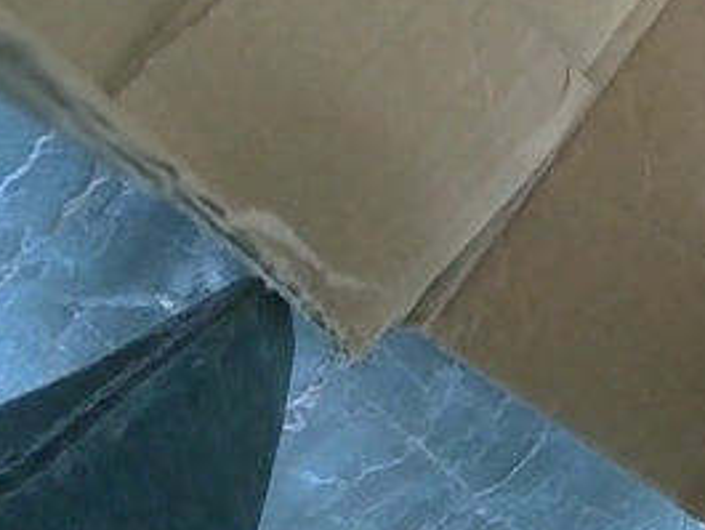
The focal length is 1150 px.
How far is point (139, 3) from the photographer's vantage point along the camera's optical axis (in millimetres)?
171

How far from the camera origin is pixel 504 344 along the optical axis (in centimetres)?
16.1

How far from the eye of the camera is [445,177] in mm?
167

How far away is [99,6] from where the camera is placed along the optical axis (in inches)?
6.49

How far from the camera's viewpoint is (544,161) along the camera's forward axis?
17.0cm

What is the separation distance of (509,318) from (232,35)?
57mm

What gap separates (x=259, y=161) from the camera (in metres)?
0.166

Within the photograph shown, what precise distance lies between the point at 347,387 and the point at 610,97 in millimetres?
62

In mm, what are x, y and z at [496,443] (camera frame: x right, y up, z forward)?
(24, -29, 190)

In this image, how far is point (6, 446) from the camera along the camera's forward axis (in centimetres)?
10.3

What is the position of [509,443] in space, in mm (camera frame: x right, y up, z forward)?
(26, -29, 190)

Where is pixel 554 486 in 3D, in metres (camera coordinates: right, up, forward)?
(0.033, -0.036, 0.189)

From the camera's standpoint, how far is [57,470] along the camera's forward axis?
3.89 inches

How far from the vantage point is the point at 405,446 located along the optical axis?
190 millimetres
